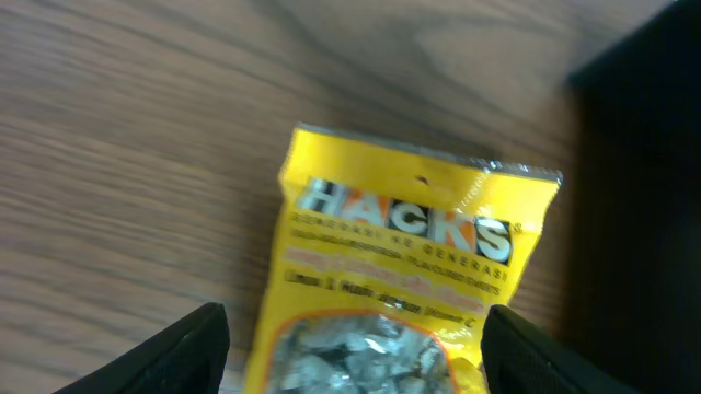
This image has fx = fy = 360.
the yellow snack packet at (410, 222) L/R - Right.
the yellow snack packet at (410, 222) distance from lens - 14.5 centimeters.
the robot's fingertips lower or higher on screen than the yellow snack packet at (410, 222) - Lower.
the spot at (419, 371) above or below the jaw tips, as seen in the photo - Below.
